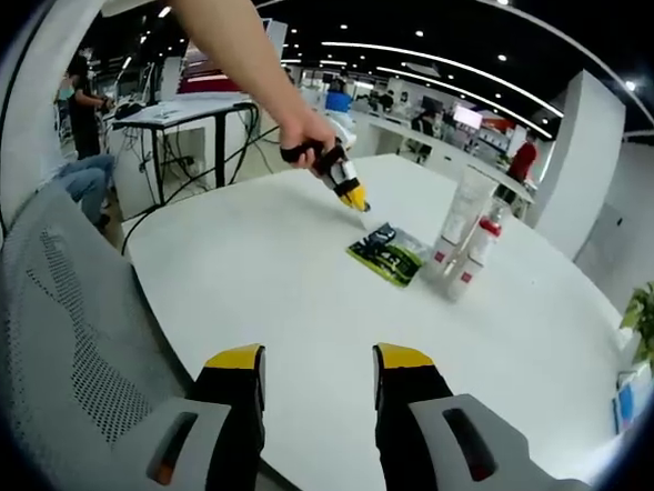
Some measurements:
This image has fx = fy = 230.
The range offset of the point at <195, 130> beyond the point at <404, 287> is 123.5 cm.
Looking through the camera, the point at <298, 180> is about 59.3 cm away.
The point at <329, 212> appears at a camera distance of 48.6 cm.
